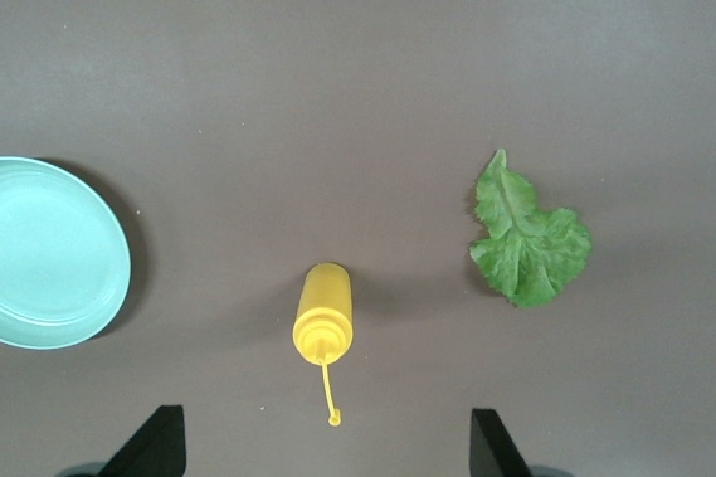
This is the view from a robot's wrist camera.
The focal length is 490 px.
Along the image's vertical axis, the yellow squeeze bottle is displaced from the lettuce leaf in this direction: down.
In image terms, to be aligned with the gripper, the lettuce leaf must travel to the left.
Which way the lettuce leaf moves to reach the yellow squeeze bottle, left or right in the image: left.
